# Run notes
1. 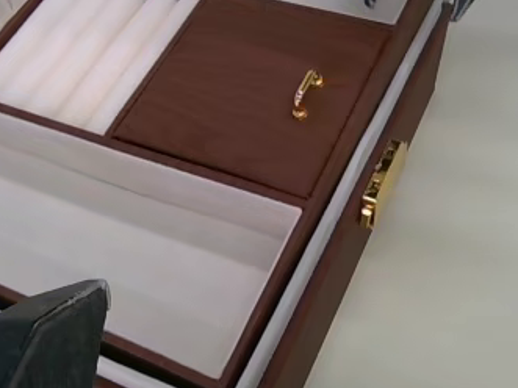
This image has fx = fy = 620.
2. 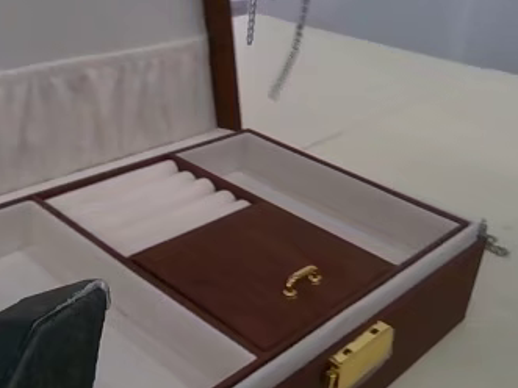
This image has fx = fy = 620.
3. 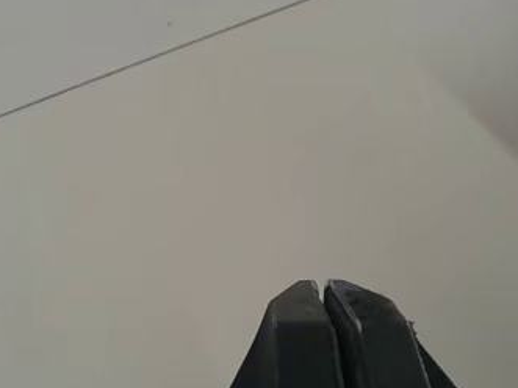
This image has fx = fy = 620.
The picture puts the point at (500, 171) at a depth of 19.6 centimetres.
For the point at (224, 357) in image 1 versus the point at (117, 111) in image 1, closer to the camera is the point at (224, 357) in image 1.
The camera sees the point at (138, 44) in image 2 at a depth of 36.7 centimetres.
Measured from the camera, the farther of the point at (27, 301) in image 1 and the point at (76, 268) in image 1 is the point at (76, 268) in image 1.
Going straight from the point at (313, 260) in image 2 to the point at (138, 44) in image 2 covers 17.9 centimetres.
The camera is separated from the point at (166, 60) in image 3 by 25.8 centimetres.
